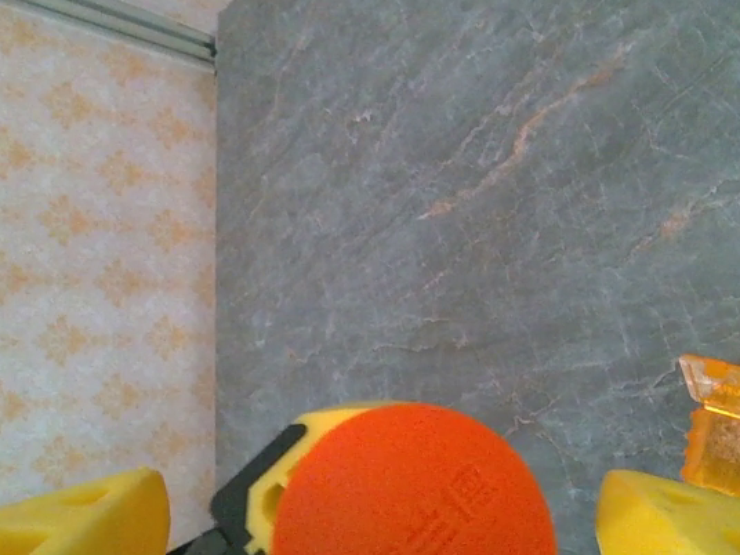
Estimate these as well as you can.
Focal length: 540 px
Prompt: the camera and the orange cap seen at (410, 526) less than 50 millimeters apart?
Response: No.

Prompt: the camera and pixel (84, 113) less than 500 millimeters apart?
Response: No.

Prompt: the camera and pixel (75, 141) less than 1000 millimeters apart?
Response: Yes.

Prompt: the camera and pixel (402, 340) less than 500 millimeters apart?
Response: Yes.

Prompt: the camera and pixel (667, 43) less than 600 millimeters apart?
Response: Yes.

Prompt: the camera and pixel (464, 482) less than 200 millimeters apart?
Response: Yes.

